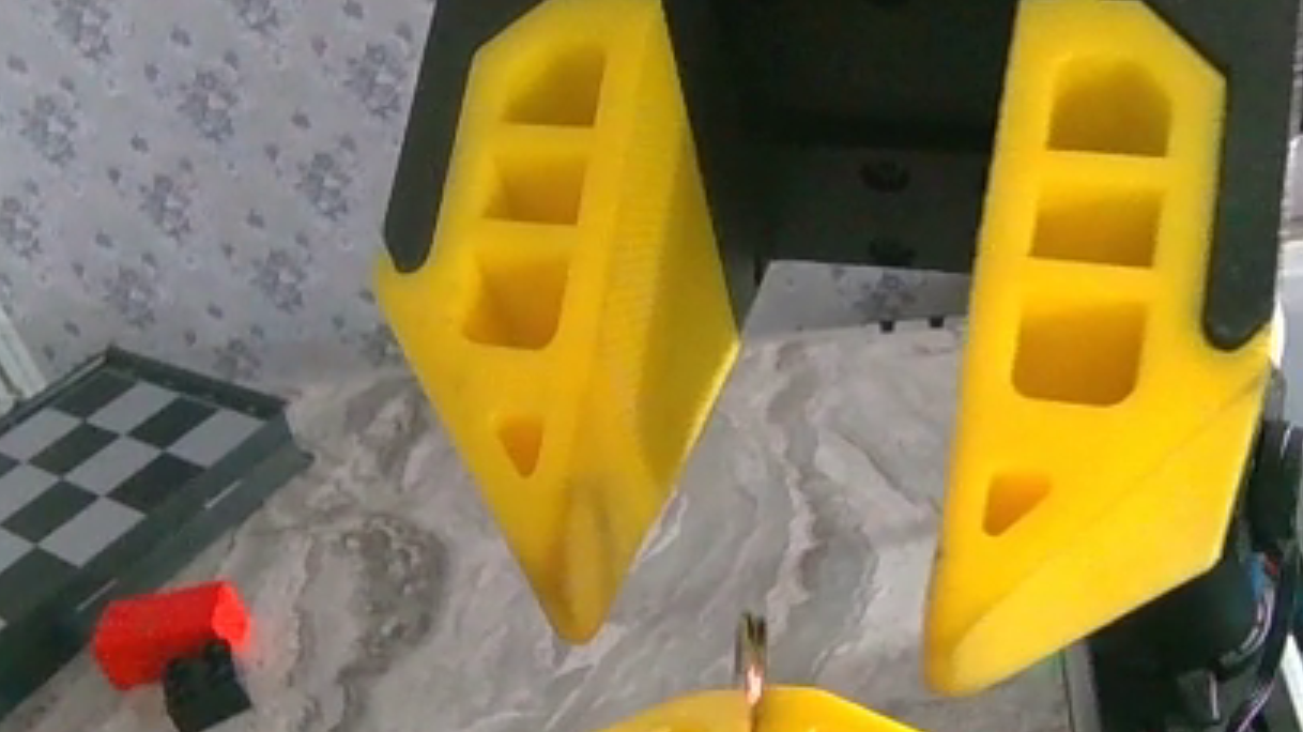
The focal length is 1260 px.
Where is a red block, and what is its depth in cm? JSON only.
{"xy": [146, 630], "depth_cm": 58.1}
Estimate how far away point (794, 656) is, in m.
0.535
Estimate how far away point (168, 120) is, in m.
0.806
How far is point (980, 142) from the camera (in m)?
0.162
